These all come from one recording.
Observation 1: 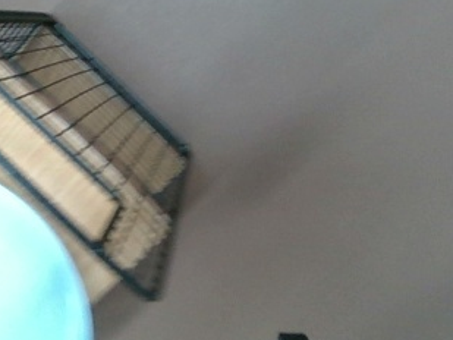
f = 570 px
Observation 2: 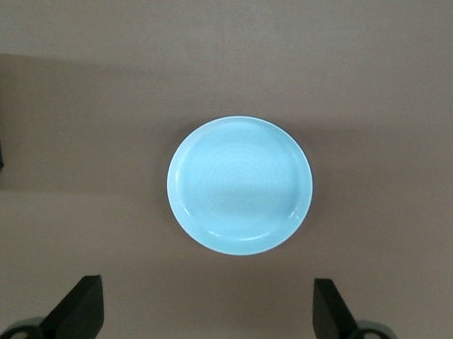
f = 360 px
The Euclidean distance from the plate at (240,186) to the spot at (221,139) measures 67 millimeters.
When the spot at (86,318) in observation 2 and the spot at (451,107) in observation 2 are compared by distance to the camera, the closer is the spot at (86,318) in observation 2.
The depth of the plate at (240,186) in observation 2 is 469 millimeters.
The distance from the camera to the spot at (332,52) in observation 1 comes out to 425 millimeters.
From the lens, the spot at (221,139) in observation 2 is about 454 millimeters away.
